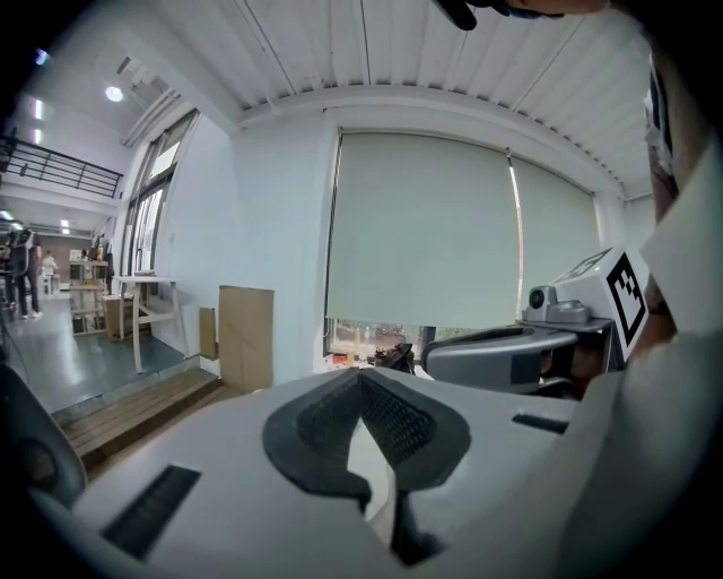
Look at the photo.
The surface at (304, 344) — depth? Give it in feet. No need to be exact. Format: JSON Answer: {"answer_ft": 4}
The surface at (450, 242) — depth? Give it in feet. No need to be exact. Format: JSON Answer: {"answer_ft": 4}
The surface at (462, 282) — depth? Give it in feet. No need to be exact. Format: JSON Answer: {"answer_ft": 4}
The surface at (285, 320) — depth? Give it in feet. No need to be exact. Format: JSON Answer: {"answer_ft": 4}
The surface at (381, 241) — depth? Give it in feet. No need to be exact. Format: JSON Answer: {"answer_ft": 4}
The surface at (259, 148) — depth? Give it in feet. No need to be exact. Format: JSON Answer: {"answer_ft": 4}
I want to know how far the surface at (497, 155) is from the camera. Give it in feet. No need to be exact. Format: JSON Answer: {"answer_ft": 4}
In the actual world, the surface at (259, 148) is how far from the surface at (304, 344)? Give it in feet. No need to be exact. Format: JSON Answer: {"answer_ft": 6}
